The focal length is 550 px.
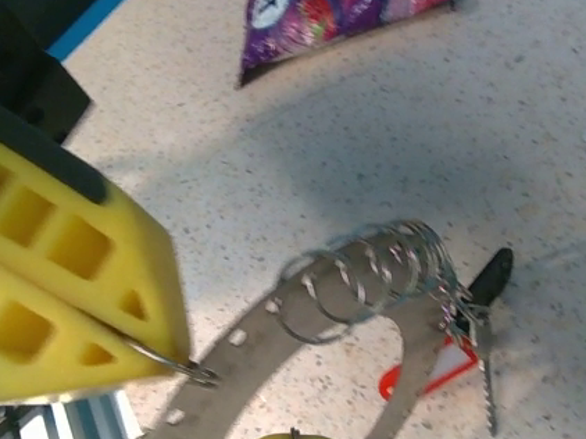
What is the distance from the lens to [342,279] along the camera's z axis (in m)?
0.131

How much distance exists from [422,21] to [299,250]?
16.5cm

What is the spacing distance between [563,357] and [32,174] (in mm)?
207

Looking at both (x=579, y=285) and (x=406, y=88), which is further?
(x=406, y=88)

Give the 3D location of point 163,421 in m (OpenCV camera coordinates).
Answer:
(-0.028, 0.044, 0.114)

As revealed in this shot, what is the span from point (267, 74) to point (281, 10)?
0.144ft

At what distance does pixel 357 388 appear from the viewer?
254mm

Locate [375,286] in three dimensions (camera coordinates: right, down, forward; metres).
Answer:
(0.021, 0.017, 0.136)

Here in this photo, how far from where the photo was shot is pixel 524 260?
0.806ft

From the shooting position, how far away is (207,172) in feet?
1.241

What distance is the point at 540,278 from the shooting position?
0.782 ft

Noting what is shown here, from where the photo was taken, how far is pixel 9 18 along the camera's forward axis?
13.7cm

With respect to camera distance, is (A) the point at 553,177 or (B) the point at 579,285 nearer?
(B) the point at 579,285

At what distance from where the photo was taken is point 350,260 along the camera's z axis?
132mm

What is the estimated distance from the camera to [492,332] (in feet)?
0.775

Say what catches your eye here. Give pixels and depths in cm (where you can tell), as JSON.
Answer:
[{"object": "dark key", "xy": [492, 277], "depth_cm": 24.0}, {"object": "keyring", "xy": [249, 348]}]

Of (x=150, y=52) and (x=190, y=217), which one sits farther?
(x=150, y=52)

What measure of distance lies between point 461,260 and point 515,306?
0.112 ft
